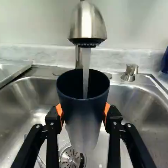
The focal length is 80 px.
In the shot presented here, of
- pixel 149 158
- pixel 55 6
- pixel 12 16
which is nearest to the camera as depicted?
pixel 149 158

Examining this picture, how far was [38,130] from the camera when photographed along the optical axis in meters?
0.110

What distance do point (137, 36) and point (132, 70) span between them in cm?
16.3

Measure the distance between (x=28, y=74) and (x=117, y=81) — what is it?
0.384 m

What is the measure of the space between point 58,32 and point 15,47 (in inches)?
9.38

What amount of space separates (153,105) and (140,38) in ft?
0.909

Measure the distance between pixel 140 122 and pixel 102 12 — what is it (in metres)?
0.452

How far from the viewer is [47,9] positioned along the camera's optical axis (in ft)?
1.126

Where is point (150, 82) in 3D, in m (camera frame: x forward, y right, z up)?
(0.326, 0.257, 0.004)

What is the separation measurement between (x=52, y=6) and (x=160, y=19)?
41.5 cm

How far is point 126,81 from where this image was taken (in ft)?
1.095

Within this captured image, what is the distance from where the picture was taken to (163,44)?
0.361 metres

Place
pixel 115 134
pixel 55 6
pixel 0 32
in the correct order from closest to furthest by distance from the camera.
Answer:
pixel 115 134
pixel 55 6
pixel 0 32

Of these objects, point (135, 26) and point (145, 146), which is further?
point (135, 26)

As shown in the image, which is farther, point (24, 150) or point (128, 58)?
point (128, 58)

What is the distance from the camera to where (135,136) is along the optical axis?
0.332ft

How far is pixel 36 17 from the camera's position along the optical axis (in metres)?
0.363

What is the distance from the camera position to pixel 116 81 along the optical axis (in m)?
0.334

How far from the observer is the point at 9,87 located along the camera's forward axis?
30.0cm

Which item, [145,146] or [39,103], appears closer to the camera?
[145,146]

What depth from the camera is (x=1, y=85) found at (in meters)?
0.273

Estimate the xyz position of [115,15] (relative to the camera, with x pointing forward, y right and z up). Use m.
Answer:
(0.330, 0.120, 0.262)

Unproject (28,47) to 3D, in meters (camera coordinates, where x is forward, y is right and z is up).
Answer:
(0.417, -0.274, 0.181)
